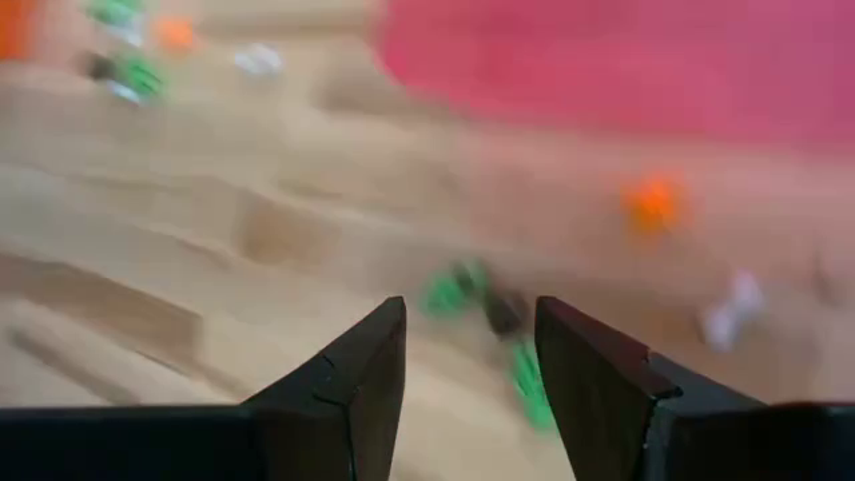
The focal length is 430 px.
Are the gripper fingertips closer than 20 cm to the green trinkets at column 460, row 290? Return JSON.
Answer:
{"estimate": true}
